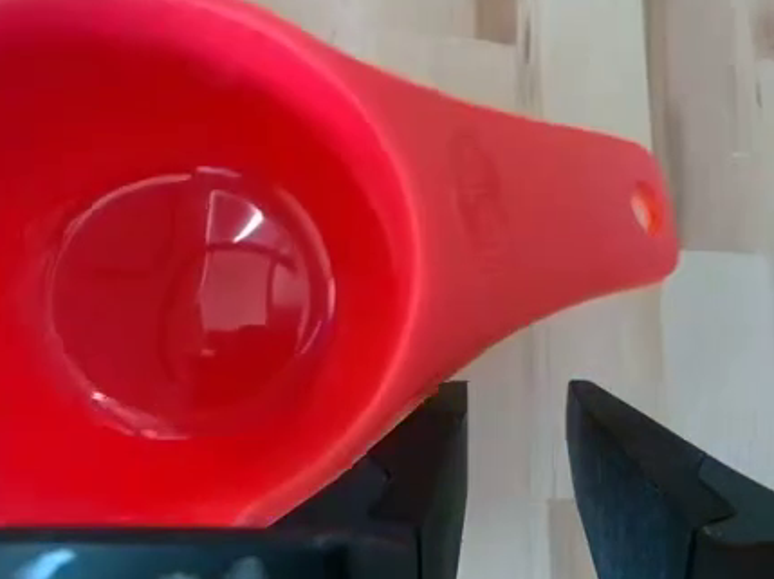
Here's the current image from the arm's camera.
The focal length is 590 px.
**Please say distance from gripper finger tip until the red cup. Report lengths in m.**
0.071

